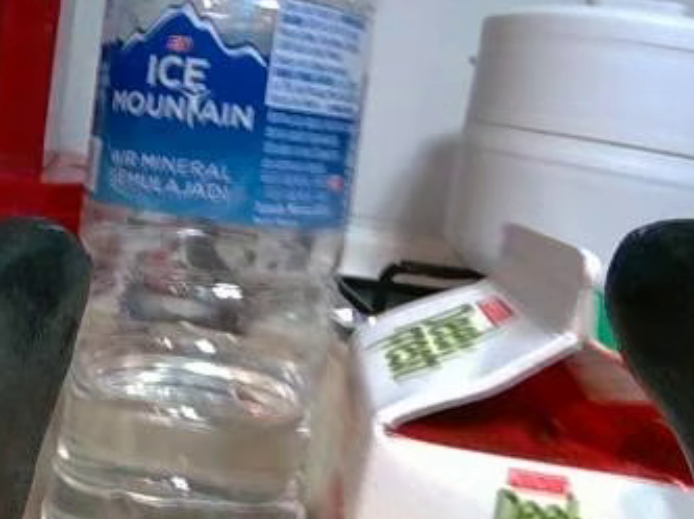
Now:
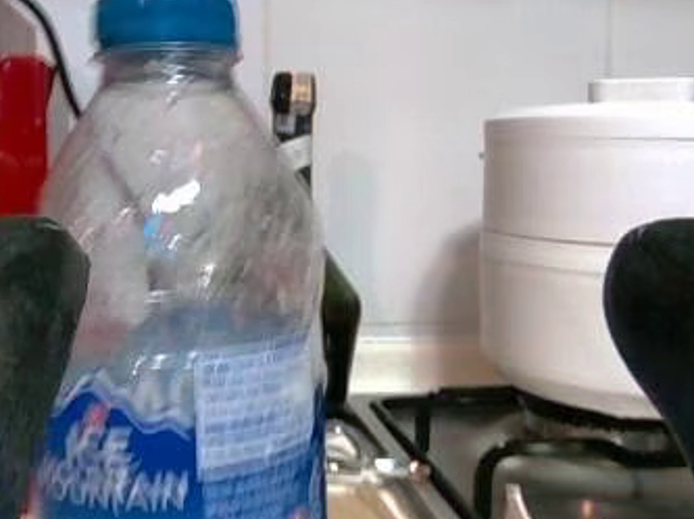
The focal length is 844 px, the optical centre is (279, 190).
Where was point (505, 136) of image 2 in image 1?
[504, 30]
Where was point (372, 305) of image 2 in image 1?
hidden
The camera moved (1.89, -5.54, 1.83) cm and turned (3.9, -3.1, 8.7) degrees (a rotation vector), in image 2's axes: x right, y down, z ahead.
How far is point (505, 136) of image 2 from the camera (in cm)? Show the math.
Same point in image 1: (504, 30)
Lens distortion: small
With the camera's turn undone = (504, 30) rotated by (-3.9, 3.1, -8.7) degrees = (528, 51)
Disparity in y = 51 - 136 = -85 px
Pixels from centre = 51 - 190 = -139 px
Depth = (focal length * move down - pixels from centre * move ahead) / disparity = (844 * (-5.54) - (-139) * 1.83) / (-85) = (-4675.76 - (-254.37)) / (-85) = -4421.39 / (-85) = 52.0 cm
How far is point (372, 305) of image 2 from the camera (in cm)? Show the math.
Same point in image 1: hidden, so can't triangulate
Depth by eye ≈ 66.0 cm
